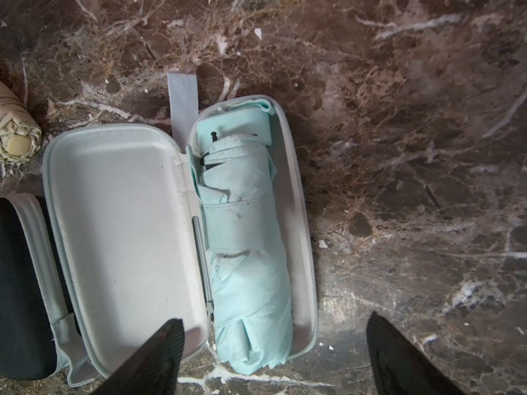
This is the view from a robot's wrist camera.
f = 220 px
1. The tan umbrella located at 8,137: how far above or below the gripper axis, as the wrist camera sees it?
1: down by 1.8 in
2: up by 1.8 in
2
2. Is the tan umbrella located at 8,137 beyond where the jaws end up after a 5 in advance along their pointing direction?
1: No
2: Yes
2
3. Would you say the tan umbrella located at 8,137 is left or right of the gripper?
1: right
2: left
2
